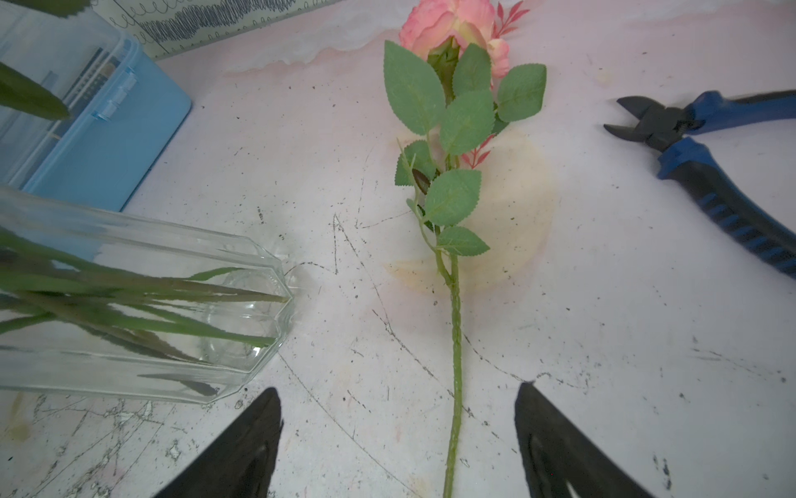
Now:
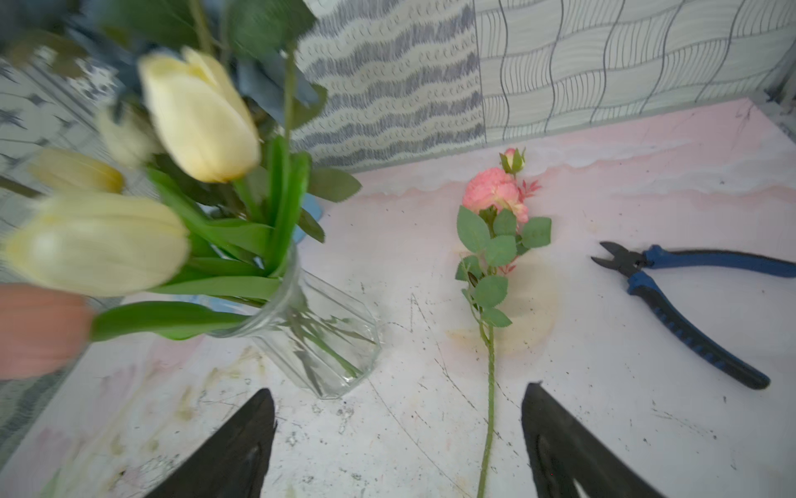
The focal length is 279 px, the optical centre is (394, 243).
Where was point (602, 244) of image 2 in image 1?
[621, 103]
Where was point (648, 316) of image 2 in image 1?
[686, 210]
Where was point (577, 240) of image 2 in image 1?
[579, 103]
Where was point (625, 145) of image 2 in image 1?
out of view
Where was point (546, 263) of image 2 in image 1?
[533, 144]
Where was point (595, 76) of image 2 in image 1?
out of view
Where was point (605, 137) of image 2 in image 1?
out of view
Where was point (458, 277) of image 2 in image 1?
[399, 180]
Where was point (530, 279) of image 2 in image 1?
[509, 171]
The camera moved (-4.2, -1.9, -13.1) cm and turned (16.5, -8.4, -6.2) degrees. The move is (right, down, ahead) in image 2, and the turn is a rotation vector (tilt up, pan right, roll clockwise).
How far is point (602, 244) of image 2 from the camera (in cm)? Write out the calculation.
Same point in image 1: (621, 103)
Lens distortion: small, but non-square pixels can throw off triangulation
Depth ~ 31.8 cm
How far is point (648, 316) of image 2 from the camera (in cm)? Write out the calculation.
Same point in image 1: (686, 210)
Lens distortion: small
Without the rotation = (686, 210) rotated by (-16.5, 8.4, 6.2) degrees = (796, 334)
Shift in x = 796 - 648 = 148 px
Pixels from centre = 796 - 394 = 402 px
Depth = (focal length * move right - pixels from centre * move ahead) / shift = (279 * (-4.2) - 402 * (-13.1)) / 148 = (-1171.8 - (-5266.2)) / 148 = 4094.4 / 148 = 27.7 cm
